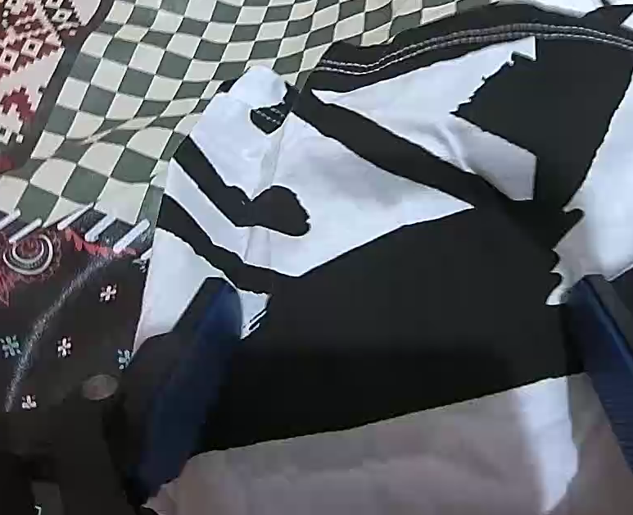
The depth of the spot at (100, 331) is 0.140 meters.
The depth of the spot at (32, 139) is 0.202 meters.
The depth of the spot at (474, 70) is 0.118 meters.
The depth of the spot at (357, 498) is 0.098 meters.
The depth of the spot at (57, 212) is 0.164 meters.
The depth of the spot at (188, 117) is 0.204 meters.
